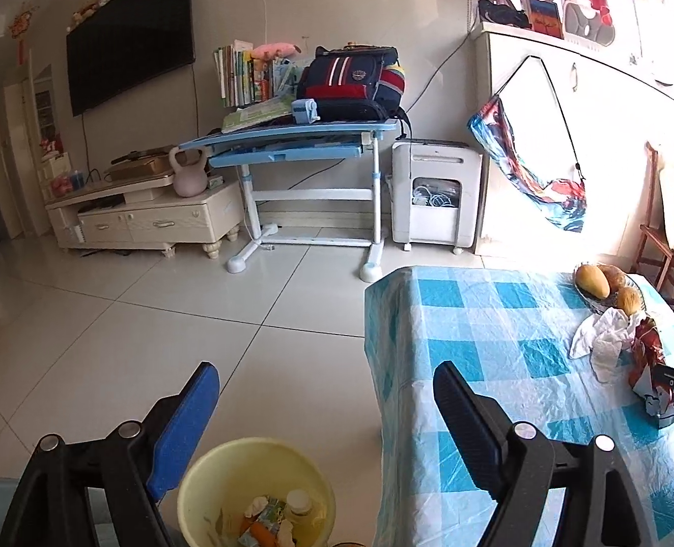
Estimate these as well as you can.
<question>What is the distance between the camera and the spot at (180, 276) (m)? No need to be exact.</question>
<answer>1.3 meters</answer>
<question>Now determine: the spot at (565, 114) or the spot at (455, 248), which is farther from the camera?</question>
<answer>the spot at (455, 248)</answer>
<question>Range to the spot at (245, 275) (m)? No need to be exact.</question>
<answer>1.3 meters</answer>
